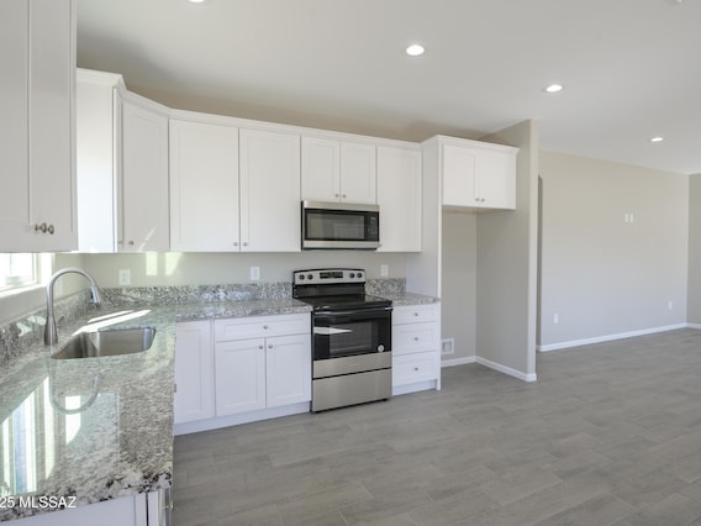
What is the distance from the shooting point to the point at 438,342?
12.1ft

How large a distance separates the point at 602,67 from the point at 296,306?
2859 millimetres

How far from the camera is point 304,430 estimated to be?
2.91 metres

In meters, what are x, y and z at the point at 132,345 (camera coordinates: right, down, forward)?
(-1.24, 0.47, 2.25)

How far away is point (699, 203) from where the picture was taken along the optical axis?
248 inches

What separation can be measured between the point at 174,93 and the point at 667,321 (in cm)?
774

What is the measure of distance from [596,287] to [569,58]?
3.87m

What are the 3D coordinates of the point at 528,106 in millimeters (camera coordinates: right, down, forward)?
(1624, -1419, 3447)

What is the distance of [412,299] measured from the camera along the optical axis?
11.7ft

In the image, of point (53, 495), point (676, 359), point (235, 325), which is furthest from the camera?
point (676, 359)

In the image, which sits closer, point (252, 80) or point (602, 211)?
point (252, 80)

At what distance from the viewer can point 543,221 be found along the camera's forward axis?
16.1 ft

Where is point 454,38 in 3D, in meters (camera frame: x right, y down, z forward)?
(0.65, -1.39, 2.37)

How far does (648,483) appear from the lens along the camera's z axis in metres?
2.19

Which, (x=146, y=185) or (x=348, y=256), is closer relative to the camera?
(x=146, y=185)

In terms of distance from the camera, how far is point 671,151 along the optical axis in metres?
4.90

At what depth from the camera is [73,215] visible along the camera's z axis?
138 cm

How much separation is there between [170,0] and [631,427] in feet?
13.6

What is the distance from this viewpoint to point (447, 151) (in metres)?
3.69

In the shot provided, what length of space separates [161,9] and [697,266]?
8.25m

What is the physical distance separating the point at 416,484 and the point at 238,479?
1.05 m

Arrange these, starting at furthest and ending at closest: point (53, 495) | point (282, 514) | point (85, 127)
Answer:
point (85, 127)
point (282, 514)
point (53, 495)

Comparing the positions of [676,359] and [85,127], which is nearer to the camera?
[85,127]
